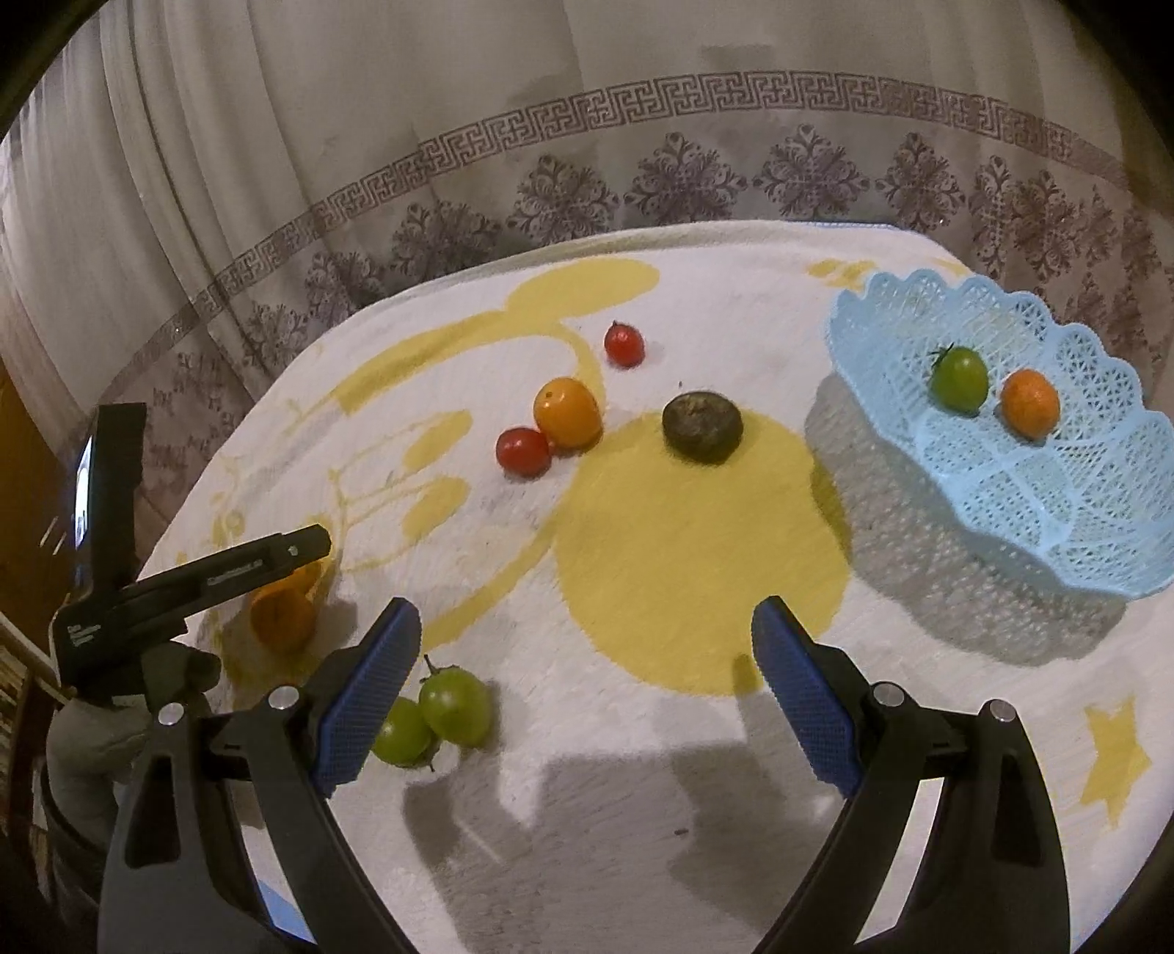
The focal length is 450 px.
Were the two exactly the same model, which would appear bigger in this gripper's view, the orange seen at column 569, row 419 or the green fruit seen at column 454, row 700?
The green fruit.
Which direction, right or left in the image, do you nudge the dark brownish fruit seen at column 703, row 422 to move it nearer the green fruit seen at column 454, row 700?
Left.
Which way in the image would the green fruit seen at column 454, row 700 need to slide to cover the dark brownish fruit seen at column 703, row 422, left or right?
Right.
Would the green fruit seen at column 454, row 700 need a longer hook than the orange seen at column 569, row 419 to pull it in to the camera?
No.
